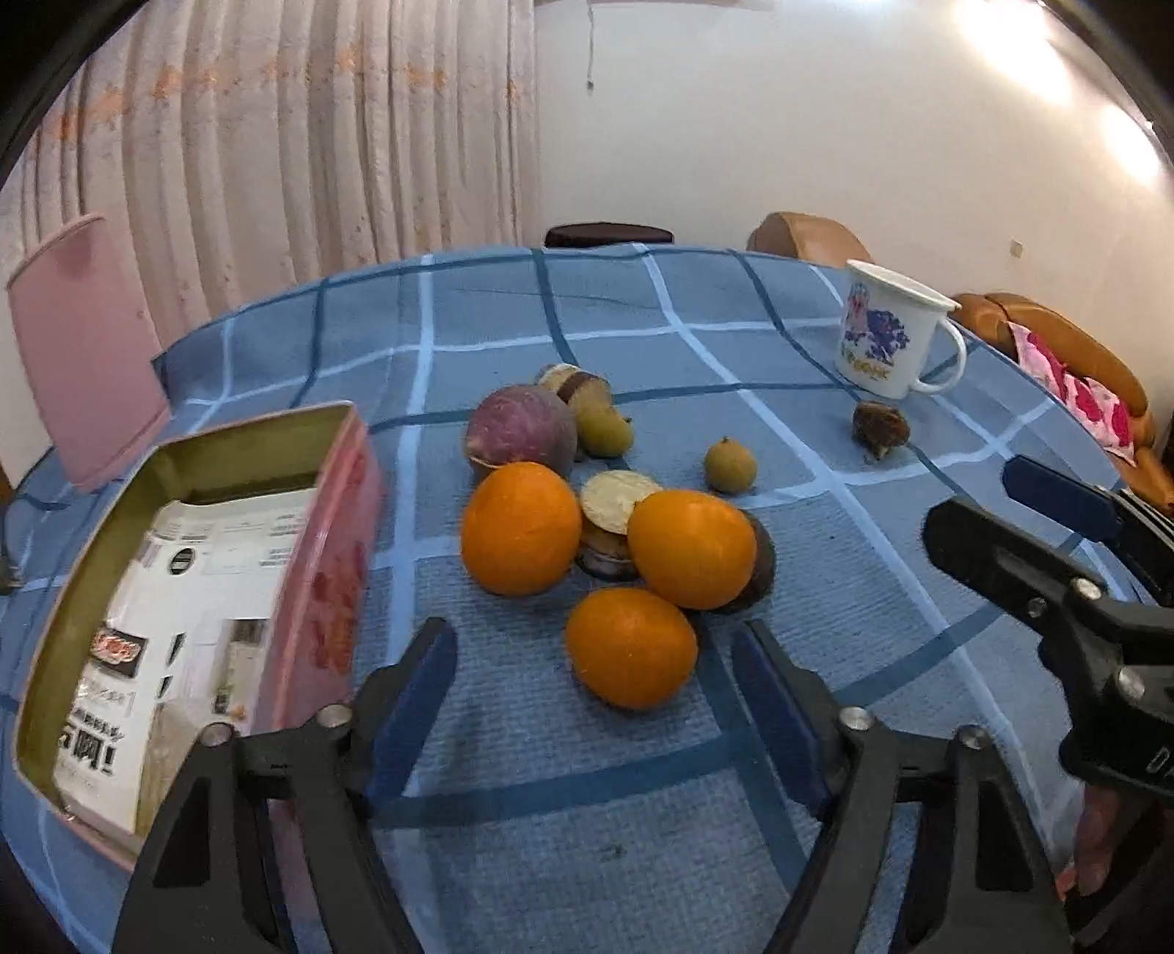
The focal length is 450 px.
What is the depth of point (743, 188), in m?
1.894
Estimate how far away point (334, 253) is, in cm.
106.2
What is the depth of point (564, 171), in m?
2.010
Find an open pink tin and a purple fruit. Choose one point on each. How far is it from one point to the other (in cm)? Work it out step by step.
Open pink tin: pixel (323, 580), depth ≈ 12.7 cm
Purple fruit: pixel (522, 430), depth ≈ 17.6 cm
Difference across the image ≈ 8.1 cm
Depth difference = 17.6 - 12.7 = 4.9 cm
Straight-line distance = √(difference across the image² + depth difference²) = √(8.1² + 4.9²) = 9.5 cm
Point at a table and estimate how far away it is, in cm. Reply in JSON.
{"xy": [734, 323], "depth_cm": 37.2}
